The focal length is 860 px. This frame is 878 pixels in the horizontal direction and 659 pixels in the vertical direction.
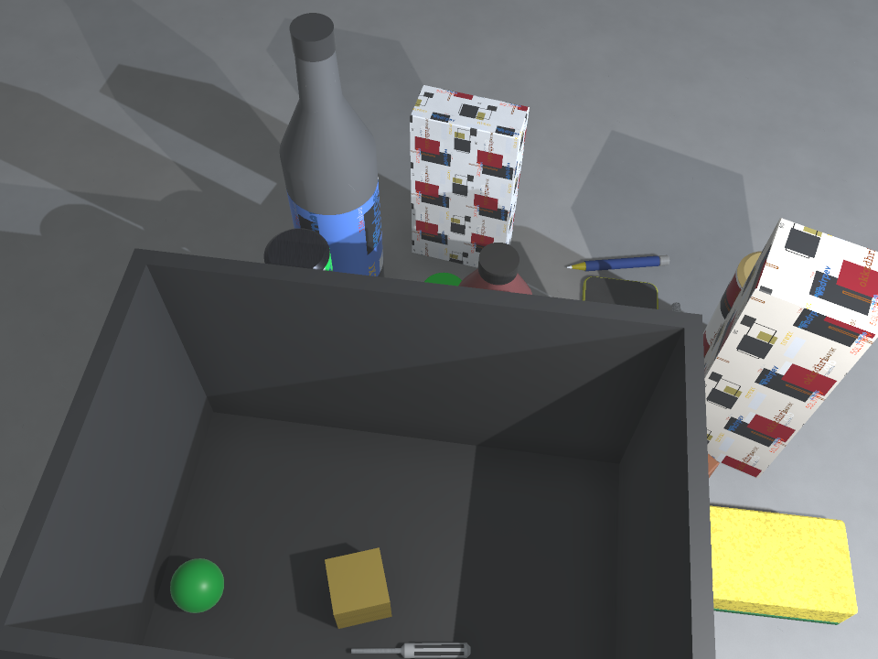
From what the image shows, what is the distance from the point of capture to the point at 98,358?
1.748 ft

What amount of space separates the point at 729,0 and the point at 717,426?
0.64 meters

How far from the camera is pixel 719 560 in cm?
65.7

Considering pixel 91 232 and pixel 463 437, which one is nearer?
pixel 463 437

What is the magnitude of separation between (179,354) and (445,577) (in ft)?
0.89

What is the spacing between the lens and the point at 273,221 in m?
0.88

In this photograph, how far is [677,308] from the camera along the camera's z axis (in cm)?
81.2

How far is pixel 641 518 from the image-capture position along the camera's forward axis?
24.17 inches

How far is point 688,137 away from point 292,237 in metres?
0.49

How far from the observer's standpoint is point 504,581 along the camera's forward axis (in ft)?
2.23

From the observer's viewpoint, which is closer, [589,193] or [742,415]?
[742,415]

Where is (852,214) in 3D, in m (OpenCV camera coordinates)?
(0.431, -0.119, 0.892)

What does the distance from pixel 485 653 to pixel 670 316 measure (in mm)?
295

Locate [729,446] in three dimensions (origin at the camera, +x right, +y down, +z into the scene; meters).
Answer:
(0.242, 0.097, 0.713)

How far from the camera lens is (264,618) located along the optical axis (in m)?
0.66

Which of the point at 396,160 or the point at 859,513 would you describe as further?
the point at 396,160

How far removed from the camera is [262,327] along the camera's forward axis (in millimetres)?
621
